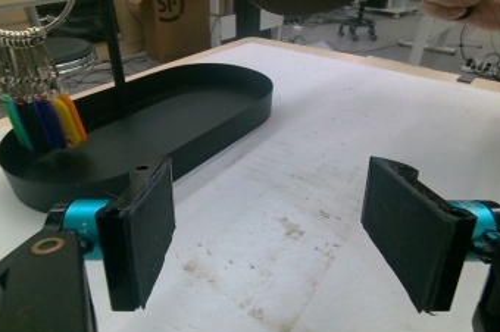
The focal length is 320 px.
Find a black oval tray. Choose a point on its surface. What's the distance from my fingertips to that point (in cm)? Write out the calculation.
Where the fingertips would meet: at (268, 197), depth ~ 11.4 cm
Black oval tray: at (191, 106), depth ~ 39.5 cm
Forward = object depth - fingertip depth = 39.5 - 11.4 = 28.1 cm
Right of the fingertips ~ -7.1 cm
Down from the fingertips ~ -9.4 cm
Distance = sqrt(forward**2 + right**2 + down**2) = sqrt(28.1**2 + (-7.1)**2 + (-9.4)**2) = 30.5 cm
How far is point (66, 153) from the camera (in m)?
0.30
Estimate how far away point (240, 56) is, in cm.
56.9
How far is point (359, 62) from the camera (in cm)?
59.1
